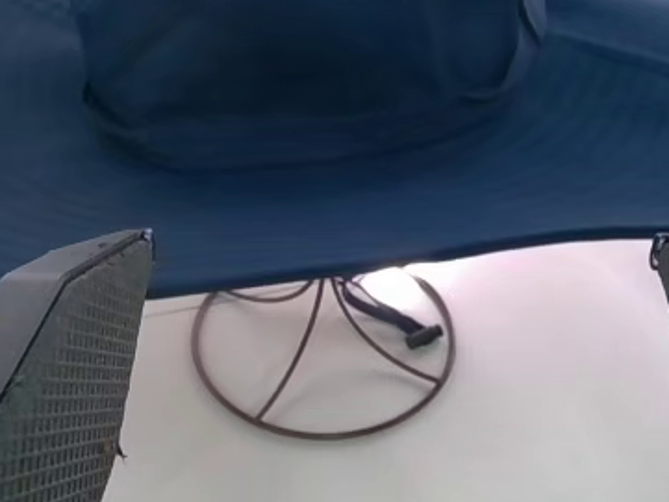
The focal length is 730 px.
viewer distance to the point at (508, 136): 9.8 inches
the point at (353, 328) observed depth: 17.1 inches
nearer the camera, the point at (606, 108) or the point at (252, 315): the point at (606, 108)
